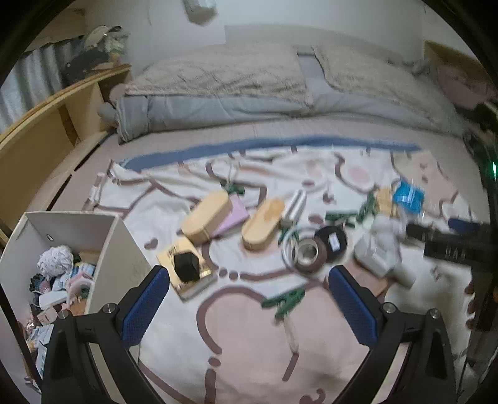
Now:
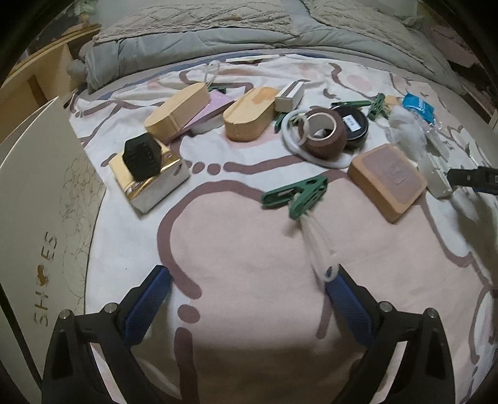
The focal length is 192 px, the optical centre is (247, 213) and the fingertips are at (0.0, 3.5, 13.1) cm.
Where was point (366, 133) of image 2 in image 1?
[346, 246]
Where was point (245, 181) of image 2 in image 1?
[253, 287]
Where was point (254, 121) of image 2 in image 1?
[263, 240]
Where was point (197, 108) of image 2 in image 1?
[222, 217]
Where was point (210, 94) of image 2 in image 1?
[232, 202]
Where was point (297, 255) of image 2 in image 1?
[279, 336]
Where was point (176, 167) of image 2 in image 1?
[209, 276]
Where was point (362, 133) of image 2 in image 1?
[340, 250]
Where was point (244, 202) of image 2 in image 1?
[251, 302]
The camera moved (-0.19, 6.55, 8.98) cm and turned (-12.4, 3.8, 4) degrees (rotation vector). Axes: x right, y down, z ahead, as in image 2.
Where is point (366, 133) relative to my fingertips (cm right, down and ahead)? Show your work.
Match in image 1: (346, 246)
Lens distortion: too large to triangulate
Depth ~ 14.5 cm
Right of the camera ~ 11.4 cm
Down from the camera ~ -7.6 cm
From the fingertips = (right, down, depth) - fingertips = (11.4, -7.6, 14.5) - (0.0, 3.5, 13.1) = (11.4, -11.1, 1.4) cm
Is that point where the fingertips would close? no
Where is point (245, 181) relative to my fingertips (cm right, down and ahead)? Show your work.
Match in image 1: (253, 287)
Lens distortion: too large to triangulate
Depth ~ 14.7 cm
Right of the camera = (x - centre x) * depth / focal length = (245 - 247) * 14.7 / 192 = -0.2 cm
Down from the camera = (y - centre y) * depth / focal length = (181 - 213) * 14.7 / 192 = -2.4 cm
From the fingertips = (right, down, depth) - fingertips = (-0.2, -2.4, 14.7) - (0.0, 3.5, 13.1) = (-0.2, -5.9, 1.6) cm
Is that point where the fingertips would close? no
